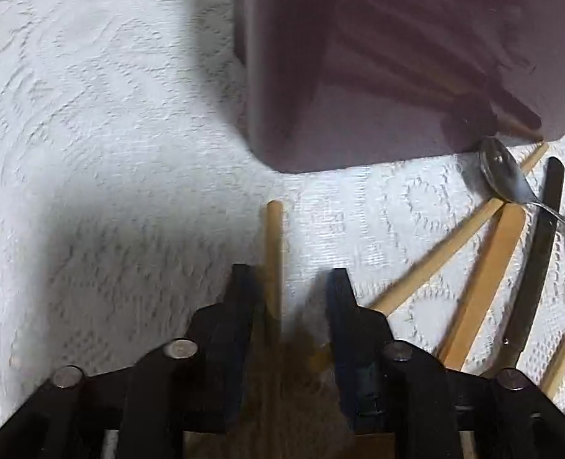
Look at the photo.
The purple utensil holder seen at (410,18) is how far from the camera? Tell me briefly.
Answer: 7.6 cm from the camera.
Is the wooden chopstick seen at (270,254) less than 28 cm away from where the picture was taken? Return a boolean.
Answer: true
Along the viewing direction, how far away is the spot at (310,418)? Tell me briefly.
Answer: It's about 11.6 cm away.
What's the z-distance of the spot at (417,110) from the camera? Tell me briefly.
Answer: That's 11.6 cm.
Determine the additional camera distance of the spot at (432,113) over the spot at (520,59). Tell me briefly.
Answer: It's 2.4 cm deeper.
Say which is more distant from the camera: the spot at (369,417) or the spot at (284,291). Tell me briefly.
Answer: My answer is the spot at (284,291).
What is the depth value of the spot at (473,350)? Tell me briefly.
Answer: About 12.8 cm.
